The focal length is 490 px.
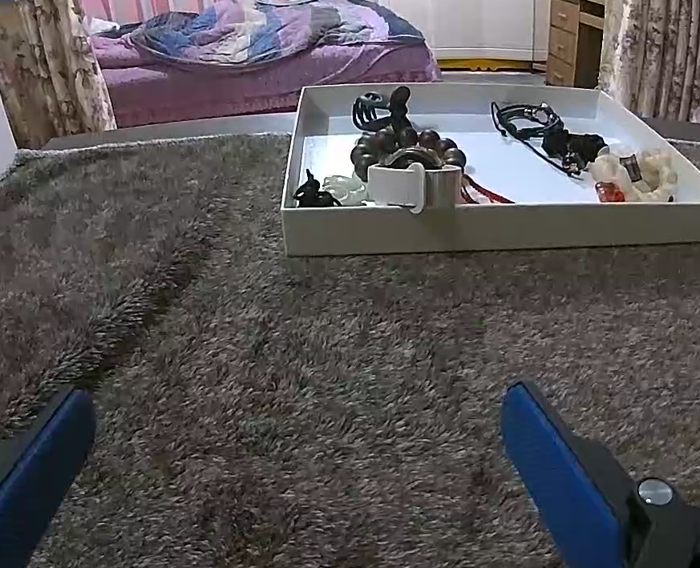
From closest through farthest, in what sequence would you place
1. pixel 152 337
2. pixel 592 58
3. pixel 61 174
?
pixel 152 337
pixel 61 174
pixel 592 58

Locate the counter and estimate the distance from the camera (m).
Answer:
(214, 341), 0.249 m

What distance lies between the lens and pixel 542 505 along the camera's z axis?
8.9cm

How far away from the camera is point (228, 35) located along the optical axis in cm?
210.4

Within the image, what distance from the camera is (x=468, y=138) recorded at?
43.7 centimetres

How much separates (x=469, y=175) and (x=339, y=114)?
0.170 m

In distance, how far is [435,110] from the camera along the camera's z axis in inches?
19.06

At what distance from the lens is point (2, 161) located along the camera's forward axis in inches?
40.28

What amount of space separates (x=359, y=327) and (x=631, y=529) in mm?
198

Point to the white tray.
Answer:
(503, 225)

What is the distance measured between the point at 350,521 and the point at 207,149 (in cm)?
36.4

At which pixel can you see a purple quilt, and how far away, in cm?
(254, 37), 207.9 cm

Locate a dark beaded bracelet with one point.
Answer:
[407, 145]

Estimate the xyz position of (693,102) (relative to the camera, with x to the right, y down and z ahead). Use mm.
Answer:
(1345, -651, 1469)

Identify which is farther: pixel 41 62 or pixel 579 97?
pixel 41 62

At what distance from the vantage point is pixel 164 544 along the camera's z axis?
0.161 meters

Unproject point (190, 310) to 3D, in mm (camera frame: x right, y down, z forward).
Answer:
(-89, 15, 268)

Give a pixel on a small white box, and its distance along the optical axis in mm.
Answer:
(411, 189), 275 mm

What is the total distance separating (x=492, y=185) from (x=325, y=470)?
0.263 meters

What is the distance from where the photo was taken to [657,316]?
0.253 metres

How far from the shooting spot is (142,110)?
206.3cm

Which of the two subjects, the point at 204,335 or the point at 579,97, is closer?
the point at 204,335
